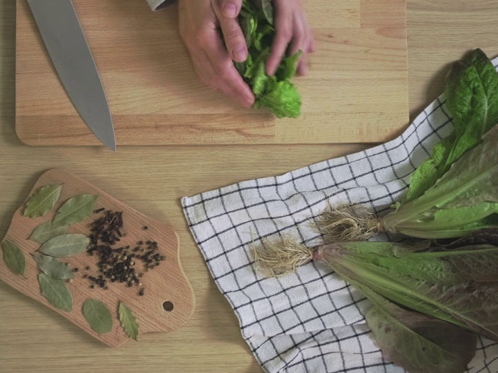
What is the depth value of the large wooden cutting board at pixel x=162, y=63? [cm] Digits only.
88.3
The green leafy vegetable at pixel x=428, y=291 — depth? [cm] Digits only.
83.9
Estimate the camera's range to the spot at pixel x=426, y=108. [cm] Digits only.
89.2
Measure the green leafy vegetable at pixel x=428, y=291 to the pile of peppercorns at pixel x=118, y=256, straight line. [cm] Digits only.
34.2
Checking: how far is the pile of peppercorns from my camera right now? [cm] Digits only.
87.8
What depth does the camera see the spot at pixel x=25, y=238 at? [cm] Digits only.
88.1
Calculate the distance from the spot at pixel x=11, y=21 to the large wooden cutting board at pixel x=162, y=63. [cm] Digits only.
18.2
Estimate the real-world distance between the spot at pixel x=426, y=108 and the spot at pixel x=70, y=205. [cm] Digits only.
42.1
